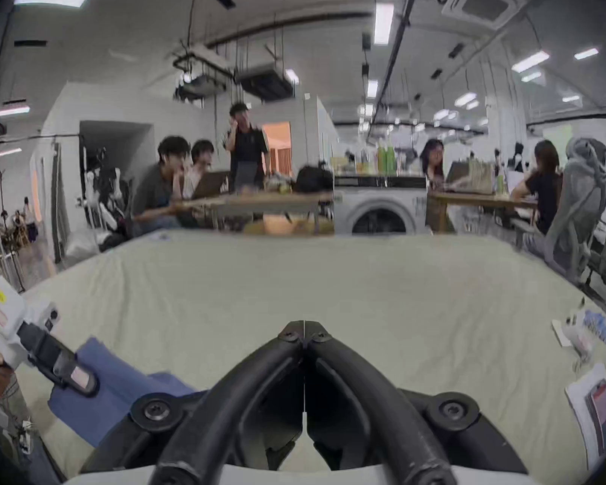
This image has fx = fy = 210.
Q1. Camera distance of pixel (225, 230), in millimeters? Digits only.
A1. 1713

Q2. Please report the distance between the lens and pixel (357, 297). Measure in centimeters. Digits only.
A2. 49.1

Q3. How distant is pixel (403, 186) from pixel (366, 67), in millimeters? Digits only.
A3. 7472

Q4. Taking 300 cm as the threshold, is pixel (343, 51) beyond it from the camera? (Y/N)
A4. Y

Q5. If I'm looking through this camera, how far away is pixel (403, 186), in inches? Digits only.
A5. 45.1

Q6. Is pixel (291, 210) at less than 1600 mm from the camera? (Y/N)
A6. Y

